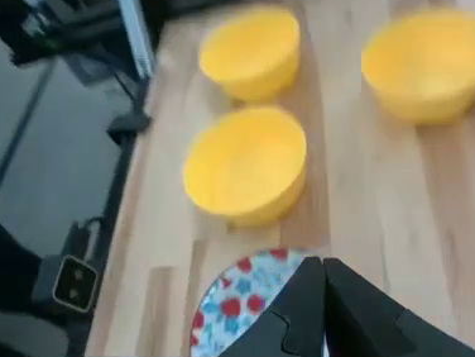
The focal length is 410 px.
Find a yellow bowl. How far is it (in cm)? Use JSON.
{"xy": [430, 53], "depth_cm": 40.8}
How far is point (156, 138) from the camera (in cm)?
49.3
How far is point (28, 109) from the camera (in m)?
2.259
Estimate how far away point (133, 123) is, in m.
0.507
